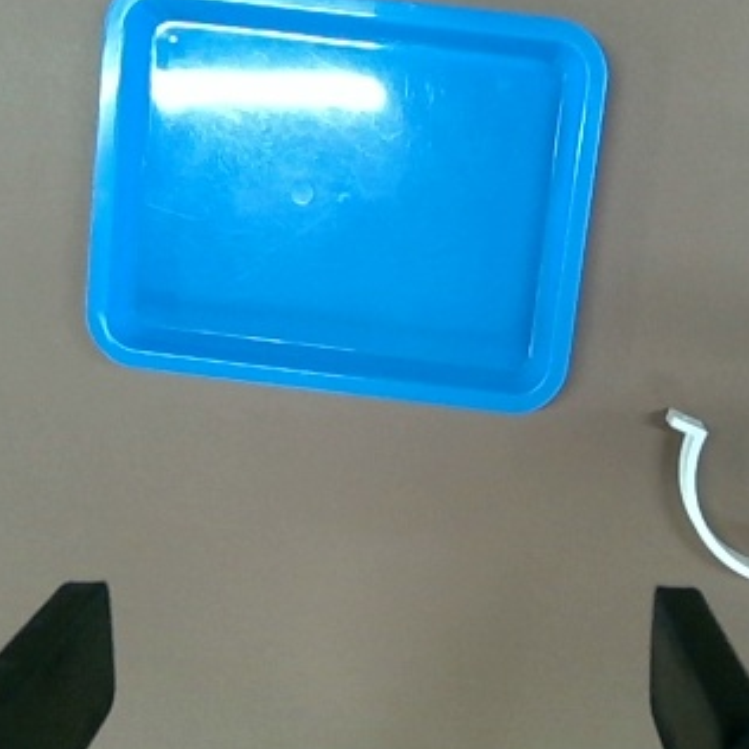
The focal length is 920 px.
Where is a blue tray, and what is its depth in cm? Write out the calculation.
Pixel: (344, 186)
Edges: (96, 166), (586, 221)
Size in pixels = sqrt((586 - 96)**2 + (221 - 166)**2) = 493 px
True size ~ 33.2 cm
Distance from the camera = focal length * true size / size in pixels = 920 * 33.2 / 493 = 62.0 cm
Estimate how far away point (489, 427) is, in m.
0.663
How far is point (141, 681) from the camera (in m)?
0.697
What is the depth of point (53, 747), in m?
0.129
